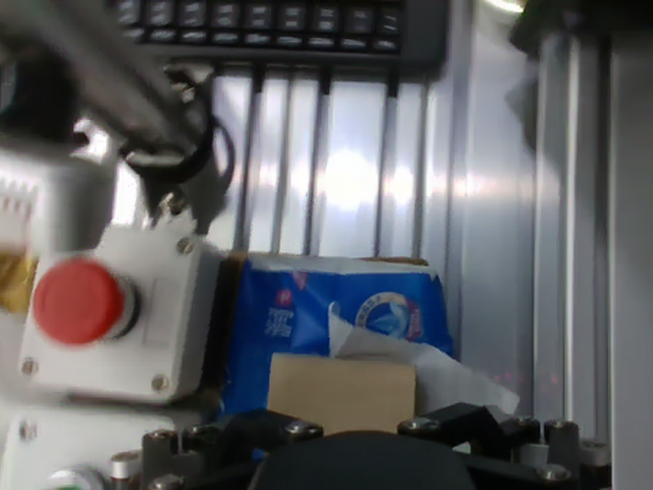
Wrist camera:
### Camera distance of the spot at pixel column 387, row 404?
24.0 centimeters.

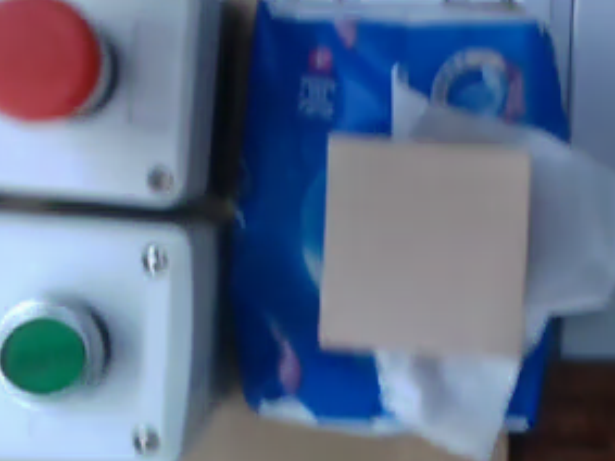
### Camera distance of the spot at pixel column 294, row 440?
37.2 centimeters.

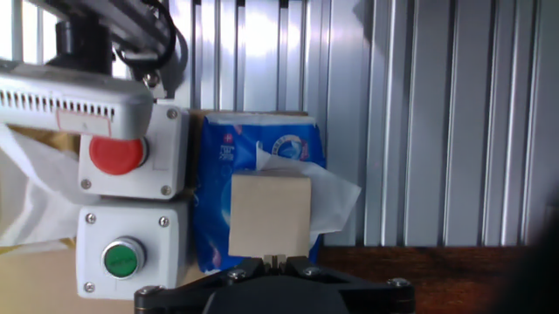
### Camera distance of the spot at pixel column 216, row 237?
33.0 centimeters.

